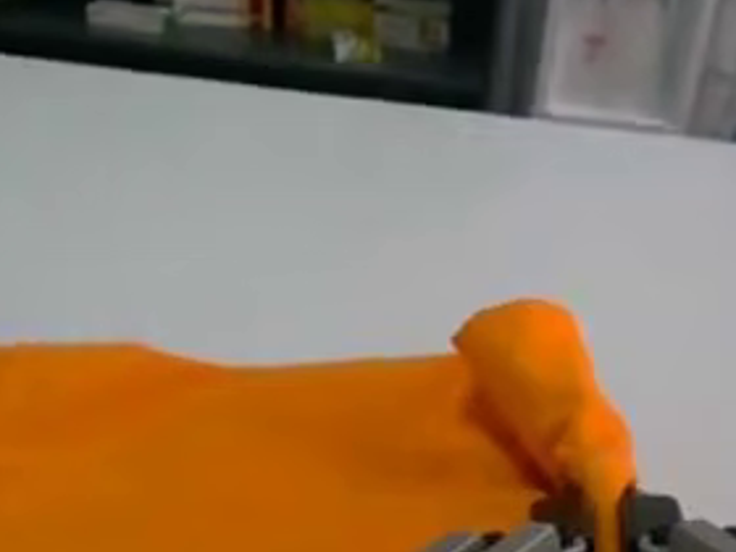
Seen from the camera, the spot at pixel (705,482) lies at a depth of 0.301m.
Comparing the spot at pixel (329,469) and the spot at pixel (684,269), the smaller distance from the camera belongs to the spot at pixel (329,469).
By my estimate, the spot at pixel (322,256) is 0.426m from the camera.
Of the spot at pixel (576,59) and the spot at pixel (435,27), the one farther from the camera is the spot at pixel (435,27).
Going straight from the spot at pixel (329,469) to the spot at pixel (576,59) covers 1.347m.
The distance between the lens and the spot at pixel (474,80) is 1.655m.
